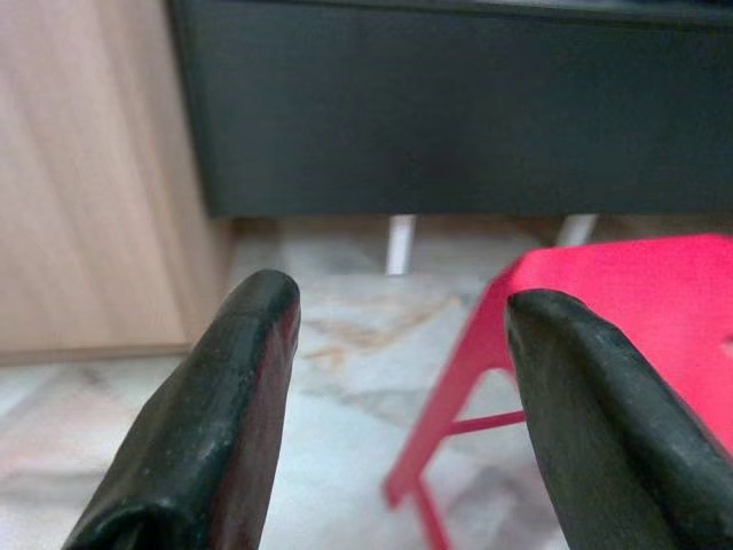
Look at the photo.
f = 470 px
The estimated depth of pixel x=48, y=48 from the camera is 0.44 m.
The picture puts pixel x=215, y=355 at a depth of 0.07 m.
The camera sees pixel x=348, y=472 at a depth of 0.68 m.
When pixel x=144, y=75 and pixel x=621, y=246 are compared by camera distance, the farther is pixel x=144, y=75.
